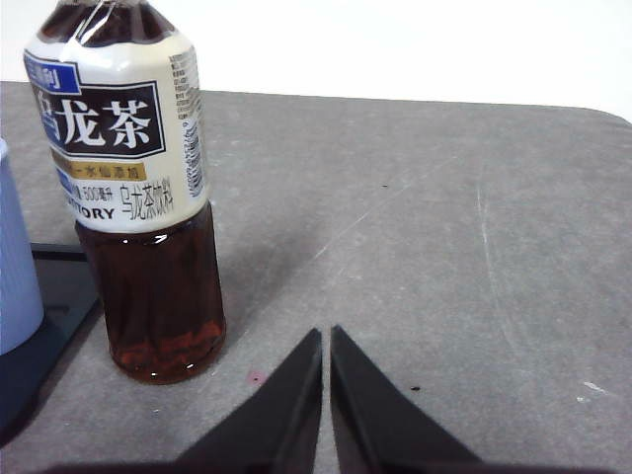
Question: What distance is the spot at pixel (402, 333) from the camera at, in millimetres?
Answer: 285

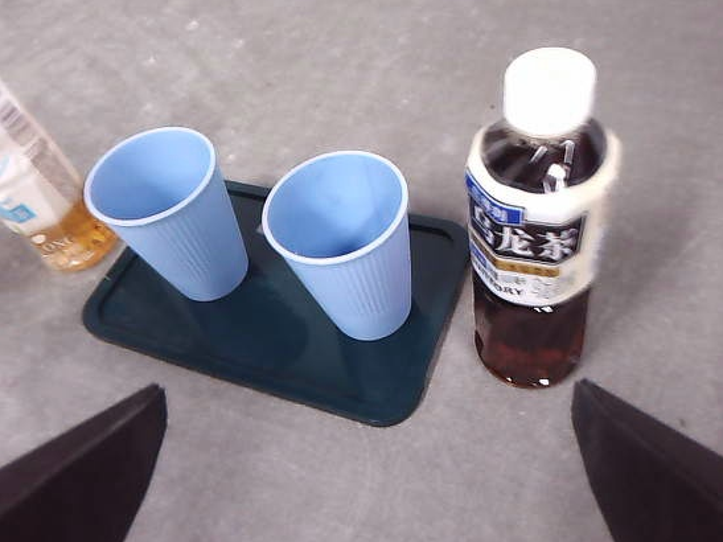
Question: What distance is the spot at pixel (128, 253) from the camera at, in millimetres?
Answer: 479

